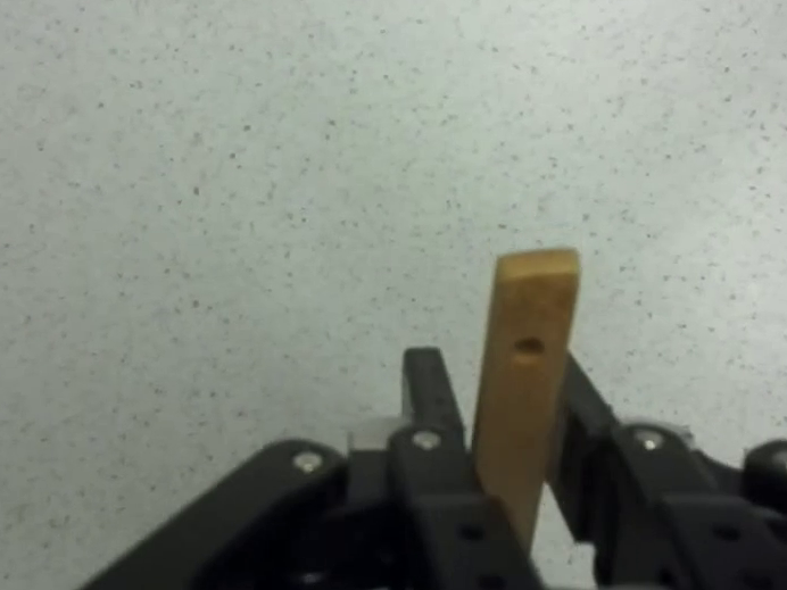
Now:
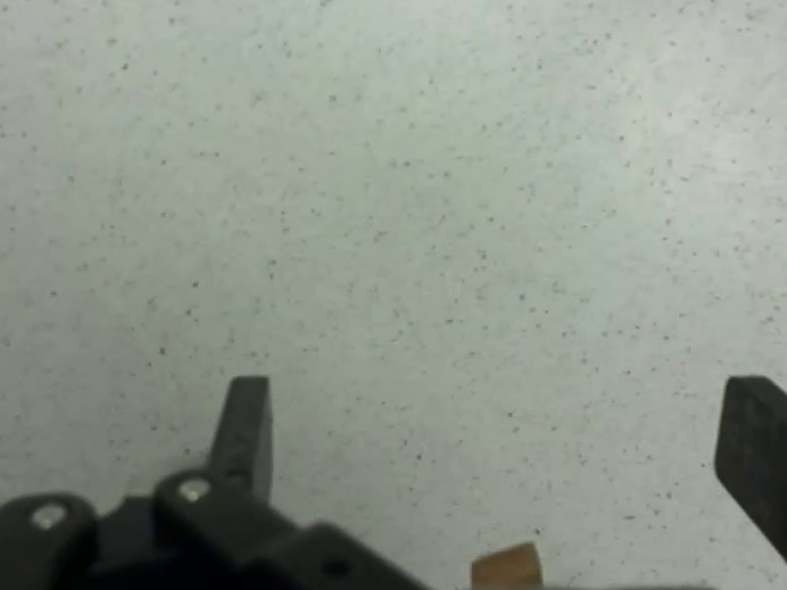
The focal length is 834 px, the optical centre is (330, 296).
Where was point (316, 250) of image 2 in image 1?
[380, 117]
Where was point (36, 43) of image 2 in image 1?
out of view
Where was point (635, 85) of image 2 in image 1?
[753, 16]
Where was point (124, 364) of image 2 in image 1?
[153, 193]
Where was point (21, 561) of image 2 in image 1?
on the gripper
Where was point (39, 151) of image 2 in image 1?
out of view
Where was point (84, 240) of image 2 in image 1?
[145, 54]
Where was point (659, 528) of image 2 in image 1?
hidden
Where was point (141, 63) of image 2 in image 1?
out of view
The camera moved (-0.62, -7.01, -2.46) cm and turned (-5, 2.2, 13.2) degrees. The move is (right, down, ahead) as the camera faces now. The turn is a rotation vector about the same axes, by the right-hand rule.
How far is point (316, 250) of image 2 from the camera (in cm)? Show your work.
Same point in image 1: (380, 117)
Lens distortion: small
Without the rotation = (380, 117) rotated by (5, -2.2, -13.2) degrees = (297, 37)
Disparity in y = 37 − 250 = -213 px
Pixels from centre = 37 − 296 = -259 px
Depth = (focal length × move down − pixels from centre × move ahead) ÷ disparity = (834 × (-7.01) − (-259) × (-2.46)) ÷ (-213) = (-5846.34 − 637.14) ÷ (-213) = -6483.48 ÷ (-213) = 30.4 cm
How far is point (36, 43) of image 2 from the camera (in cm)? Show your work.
Same point in image 1: out of view, so can't triangulate
Estimated depth ≈ 29.2 cm
